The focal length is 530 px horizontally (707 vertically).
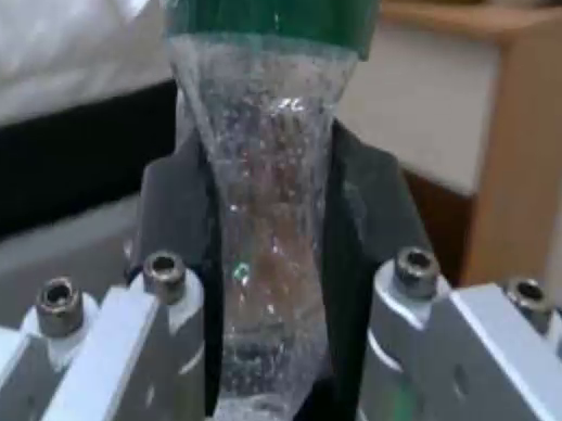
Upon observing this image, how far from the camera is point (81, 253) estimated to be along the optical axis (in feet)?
2.437

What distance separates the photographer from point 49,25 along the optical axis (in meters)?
0.638

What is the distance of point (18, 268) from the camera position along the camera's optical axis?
682 millimetres

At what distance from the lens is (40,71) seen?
0.656 meters

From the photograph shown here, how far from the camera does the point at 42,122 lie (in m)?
0.696

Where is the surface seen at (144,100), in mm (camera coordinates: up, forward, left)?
(130, 811, 216)

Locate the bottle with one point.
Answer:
[264, 201]

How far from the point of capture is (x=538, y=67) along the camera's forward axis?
0.749 m

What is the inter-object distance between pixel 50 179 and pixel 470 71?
0.574m

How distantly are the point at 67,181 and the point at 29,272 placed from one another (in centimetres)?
11.4

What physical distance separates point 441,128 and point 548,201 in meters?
0.299

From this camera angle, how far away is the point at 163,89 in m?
0.827

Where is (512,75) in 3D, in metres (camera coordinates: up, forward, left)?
(0.128, 0.696, -0.285)

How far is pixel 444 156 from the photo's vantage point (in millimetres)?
732
